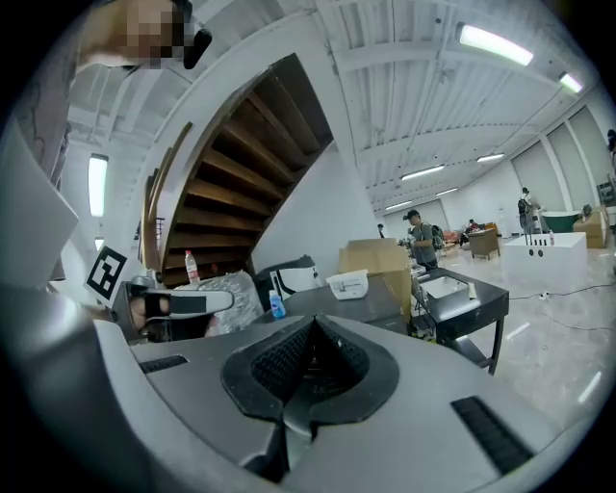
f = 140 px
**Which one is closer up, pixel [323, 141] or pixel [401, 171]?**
Pixel [323, 141]

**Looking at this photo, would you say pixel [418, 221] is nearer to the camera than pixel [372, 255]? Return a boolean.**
False

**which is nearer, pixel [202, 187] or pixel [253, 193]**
Pixel [202, 187]

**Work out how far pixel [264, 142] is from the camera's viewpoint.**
1.2 metres

